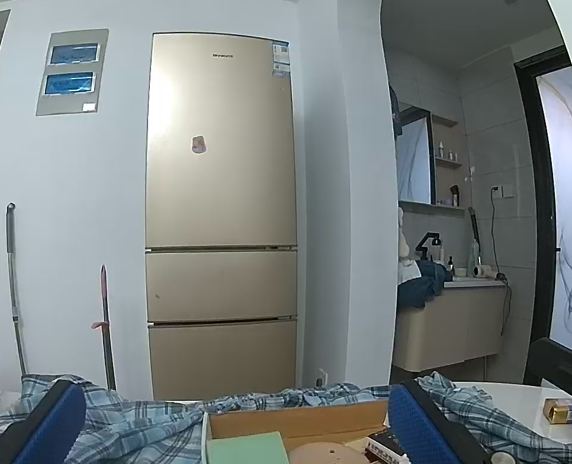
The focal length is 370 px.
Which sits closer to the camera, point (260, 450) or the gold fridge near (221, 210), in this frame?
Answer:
Point (260, 450) is the nearer one.
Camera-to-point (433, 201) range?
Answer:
Estimated at 2.11 m.
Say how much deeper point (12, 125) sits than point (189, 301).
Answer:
0.22 m behind.
